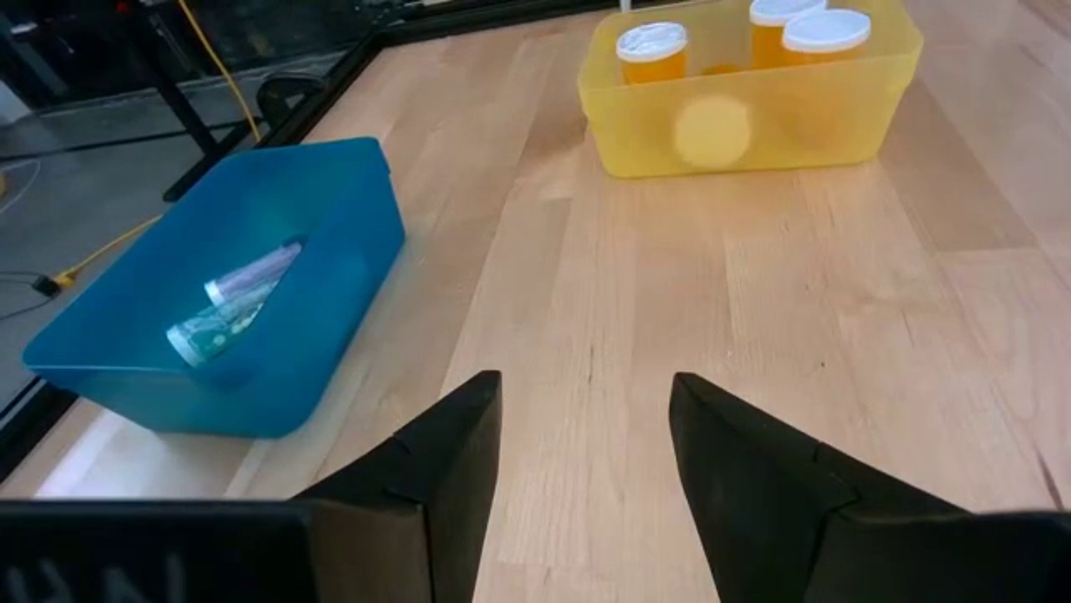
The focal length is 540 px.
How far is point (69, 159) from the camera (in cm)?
333.6
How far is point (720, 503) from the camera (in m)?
0.083
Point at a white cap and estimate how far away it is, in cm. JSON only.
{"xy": [824, 32], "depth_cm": 31.6}
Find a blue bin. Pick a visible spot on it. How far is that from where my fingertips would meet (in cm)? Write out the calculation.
Where the fingertips would meet: at (590, 401), depth ≈ 11.0 cm
Blue bin: at (307, 191), depth ≈ 37.9 cm
Forward = object depth - fingertip depth = 37.9 - 11.0 = 26.9 cm
Right of the fingertips ≈ -17.4 cm
Down from the fingertips ≈ -10.0 cm
Straight-line distance = sqrt(forward^2 + right^2 + down^2) = sqrt(26.9^2 + (-17.4)^2 + (-10.0)^2) = 33.6 cm
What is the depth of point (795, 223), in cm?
30.2
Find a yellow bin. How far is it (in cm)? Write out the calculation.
Position in the image: (800, 116)
Edges: (582, 94), (912, 75)
Span in pixels = sqrt((912 - 582)^2 + (94 - 75)^2) = 331 px
True span ≈ 18.0 cm
Distance = focal length * true span / span in pixels = 540 * 18.0 / 331 = 29.4 cm
